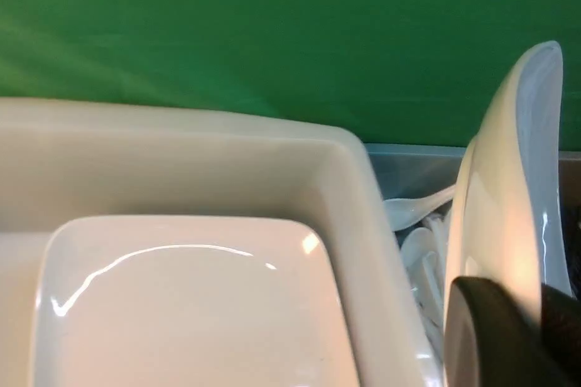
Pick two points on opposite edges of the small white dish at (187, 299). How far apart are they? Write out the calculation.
Real span ≈ 23.0 cm
Edge pixels: (36, 301), (339, 301)
Apparent span = 339 − 36 = 303 px
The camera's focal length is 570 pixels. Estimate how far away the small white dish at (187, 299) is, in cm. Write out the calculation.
Distance = focal length × real span ÷ apparent span = 570 × 23.0 ÷ 303 = 43.3 cm
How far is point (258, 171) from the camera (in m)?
0.489
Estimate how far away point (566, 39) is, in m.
0.484
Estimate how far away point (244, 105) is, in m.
0.468
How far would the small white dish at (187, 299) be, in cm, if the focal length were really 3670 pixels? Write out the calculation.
Distance = focal length × real span ÷ apparent span = 3670 × 23.0 ÷ 303 = 278.6 cm
